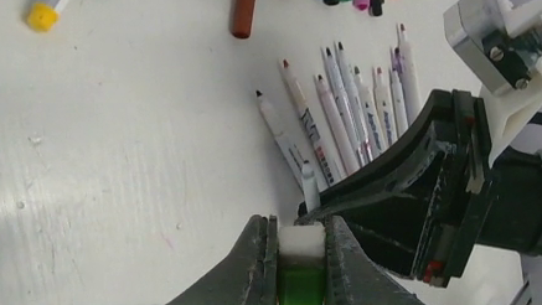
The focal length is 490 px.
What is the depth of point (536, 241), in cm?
25.9
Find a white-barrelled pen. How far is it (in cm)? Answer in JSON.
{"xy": [292, 153], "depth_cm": 32.0}
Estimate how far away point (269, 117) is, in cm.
30.9
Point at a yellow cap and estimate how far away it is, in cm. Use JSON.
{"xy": [44, 16], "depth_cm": 19.8}
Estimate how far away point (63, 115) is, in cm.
21.0
